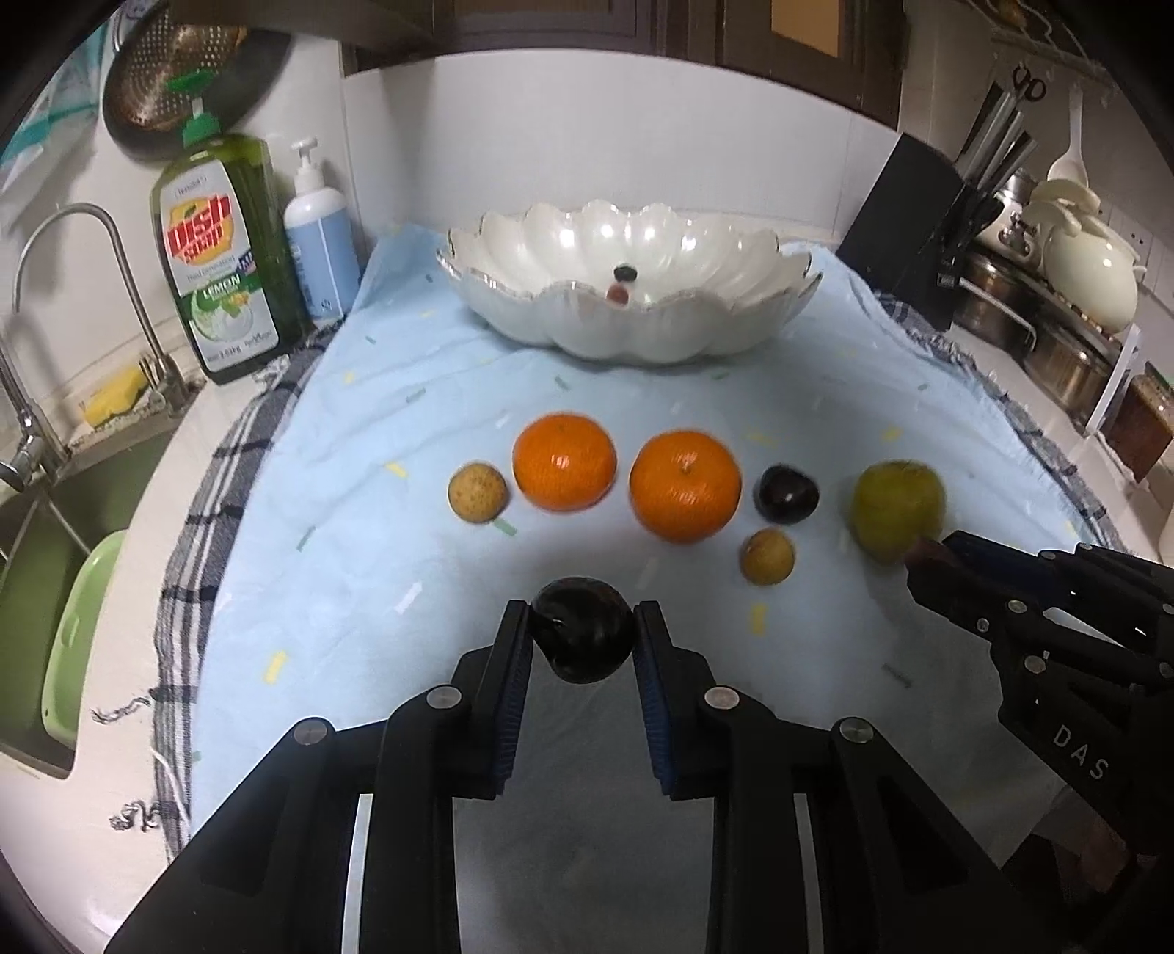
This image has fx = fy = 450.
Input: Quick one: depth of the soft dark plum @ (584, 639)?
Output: It's about 108 millimeters away.
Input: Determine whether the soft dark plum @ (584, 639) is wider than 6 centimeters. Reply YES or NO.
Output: NO
